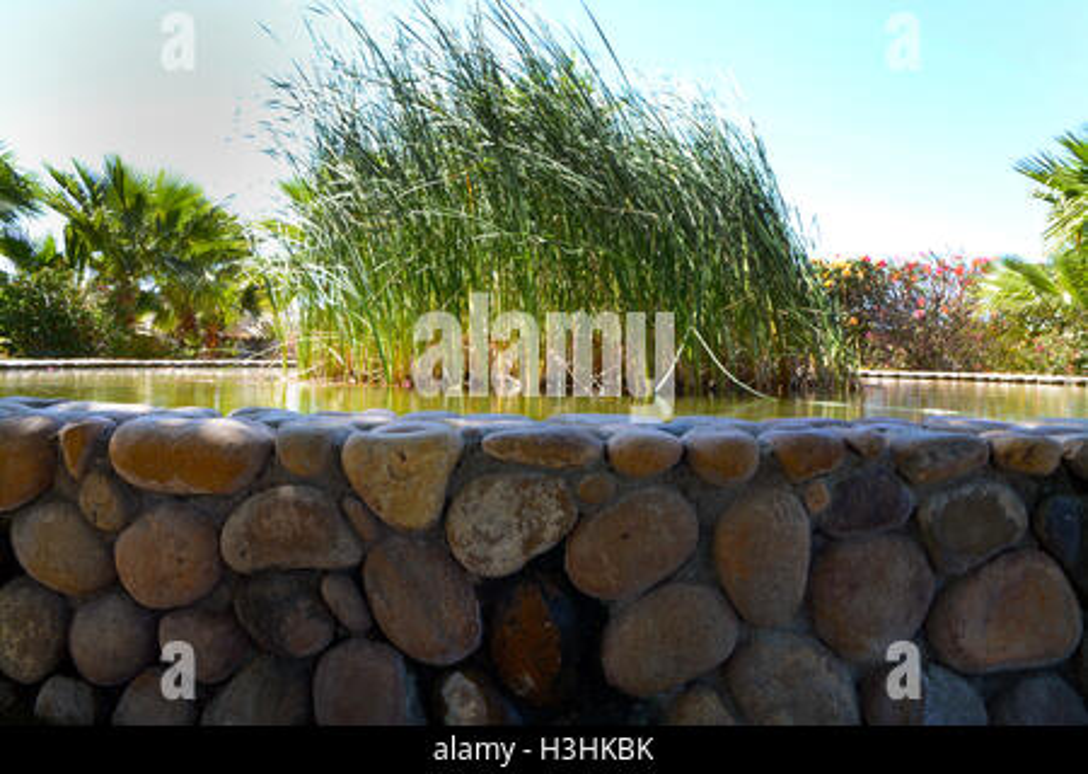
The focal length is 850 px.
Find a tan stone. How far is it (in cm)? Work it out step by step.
Position in the image: (402, 470)
Edges: (346, 472), (455, 465)
Span in pixels = √((455 - 346)² + (472 - 465)²) = 109 px
Real span ≈ 16.3 cm
Depth = focal length × real span / span in pixels = 850 × 16.3 / 109 = 127.1 cm
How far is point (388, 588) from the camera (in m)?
1.28
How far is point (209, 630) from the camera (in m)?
1.32
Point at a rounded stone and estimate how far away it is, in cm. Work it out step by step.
Position in the image: (189, 453)
Edges: (110, 453), (269, 453)
Span in pixels = 269 - 110 = 159 px
Real span ≈ 24.4 cm
Depth = focal length × real span / span in pixels = 850 × 24.4 / 159 = 130.4 cm
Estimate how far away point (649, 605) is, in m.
1.27
